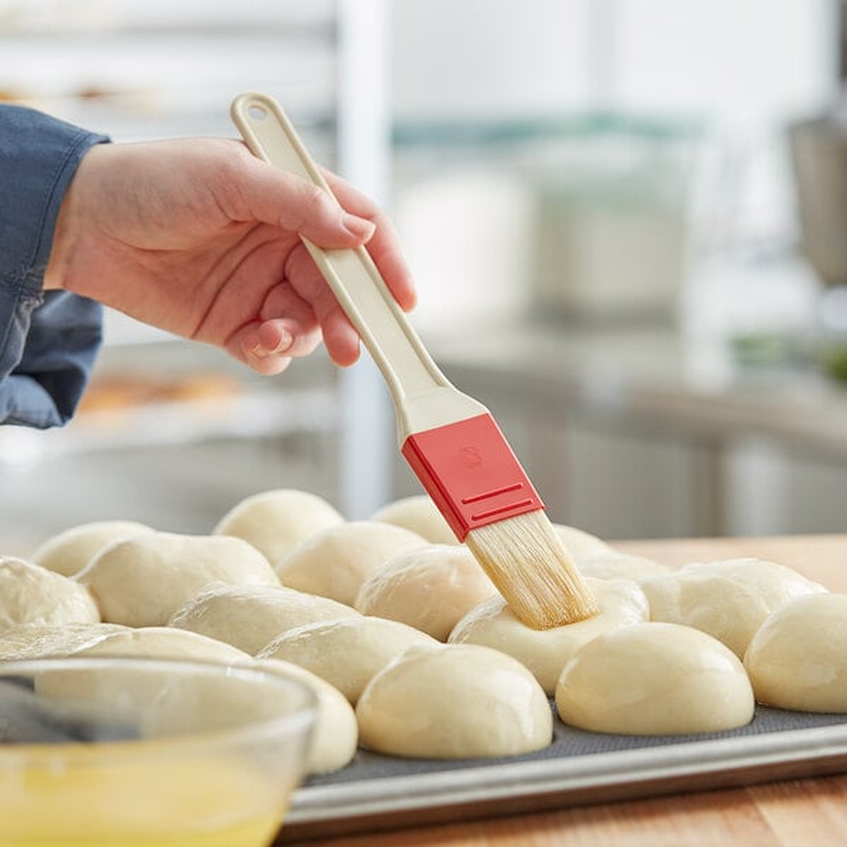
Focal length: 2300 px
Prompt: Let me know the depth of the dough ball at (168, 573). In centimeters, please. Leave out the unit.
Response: 90.4

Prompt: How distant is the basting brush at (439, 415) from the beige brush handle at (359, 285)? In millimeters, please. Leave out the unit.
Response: 76

